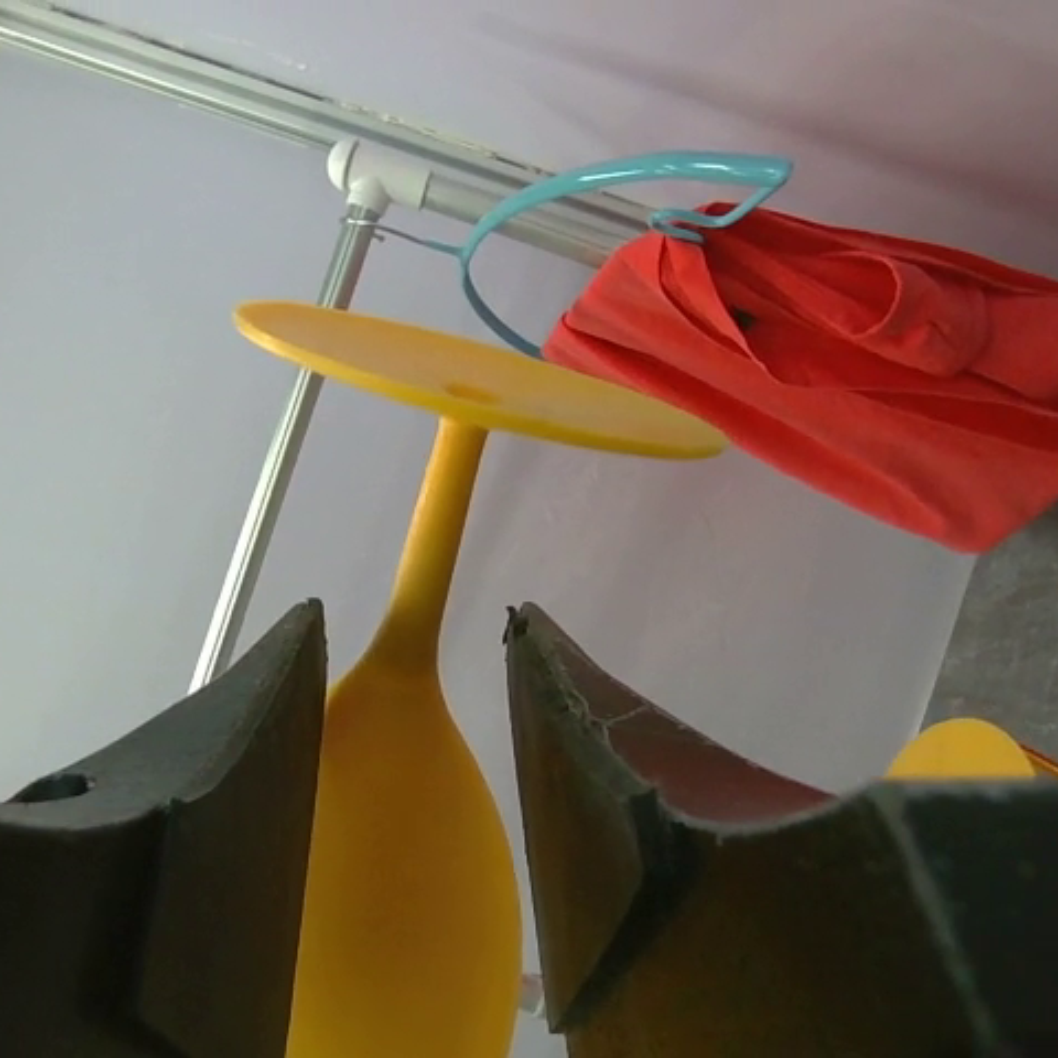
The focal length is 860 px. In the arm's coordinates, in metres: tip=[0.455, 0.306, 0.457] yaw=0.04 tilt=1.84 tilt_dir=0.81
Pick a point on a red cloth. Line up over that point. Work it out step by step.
Red cloth: pixel (942, 386)
Going straight down, the gripper lands at: (414, 628)
Offset right in the picture ≈ 0.159 m
Offset up in the picture ≈ 0.260 m
Picture right, in the arm's axes = (cos(yaw), sin(yaw)) = (cos(0.04), sin(0.04)) = (0.999, 0.040)
Picture up, in the arm's axes = (-sin(yaw), cos(yaw)) = (-0.040, 0.999)
Move = offset right × picture right + offset up × picture up = 0.159 × (0.999, 0.040) + 0.260 × (-0.040, 0.999) = (0.148, 0.266) m
Target = tip + move = (0.455, 0.306) + (0.148, 0.266) = (0.603, 0.572) m
Distance to move = √(0.148² + 0.266²) = 0.304 m
Lined up already (within 0.02 m)? 0.304 ≥ 0.02, so no
